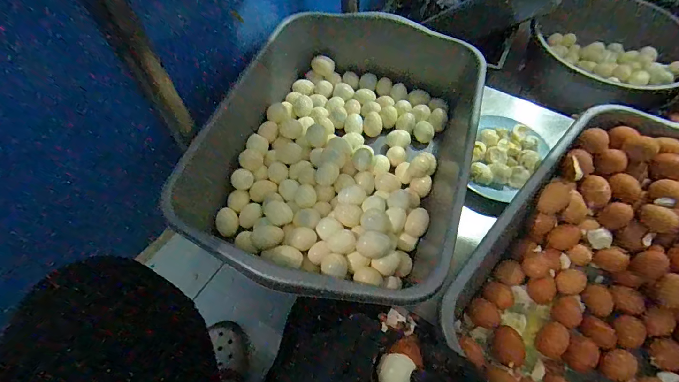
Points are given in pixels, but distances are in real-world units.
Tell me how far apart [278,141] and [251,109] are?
8.5 cm

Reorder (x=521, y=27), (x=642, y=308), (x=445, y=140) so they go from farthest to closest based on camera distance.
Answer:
(x=521, y=27)
(x=445, y=140)
(x=642, y=308)

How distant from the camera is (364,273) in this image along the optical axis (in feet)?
1.874

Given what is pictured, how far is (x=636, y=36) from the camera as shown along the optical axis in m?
1.063

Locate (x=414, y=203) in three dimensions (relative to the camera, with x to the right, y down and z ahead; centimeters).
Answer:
(14.5, 2.4, 69.1)

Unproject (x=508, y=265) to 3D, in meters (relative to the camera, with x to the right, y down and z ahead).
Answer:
(0.281, 0.124, 0.597)

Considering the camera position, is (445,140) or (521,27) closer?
(445,140)

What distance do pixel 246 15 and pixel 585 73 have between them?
962 millimetres

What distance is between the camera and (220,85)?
25.04 inches

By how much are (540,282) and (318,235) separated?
0.378 m

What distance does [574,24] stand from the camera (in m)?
1.146

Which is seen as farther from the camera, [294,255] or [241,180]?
[241,180]

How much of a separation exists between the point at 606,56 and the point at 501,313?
89.9 centimetres

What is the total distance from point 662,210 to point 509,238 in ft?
0.755

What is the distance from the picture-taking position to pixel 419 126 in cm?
77.3

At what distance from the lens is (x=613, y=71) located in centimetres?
100.3

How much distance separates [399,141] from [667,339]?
0.541 meters

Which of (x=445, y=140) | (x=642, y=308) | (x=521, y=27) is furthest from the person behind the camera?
(x=521, y=27)

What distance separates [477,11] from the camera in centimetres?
104.8

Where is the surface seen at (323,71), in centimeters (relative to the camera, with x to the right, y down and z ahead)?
(-3.8, -27.9, 83.1)

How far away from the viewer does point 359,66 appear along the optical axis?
33.46 inches

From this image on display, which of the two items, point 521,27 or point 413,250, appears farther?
point 521,27

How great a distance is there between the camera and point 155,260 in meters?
0.815
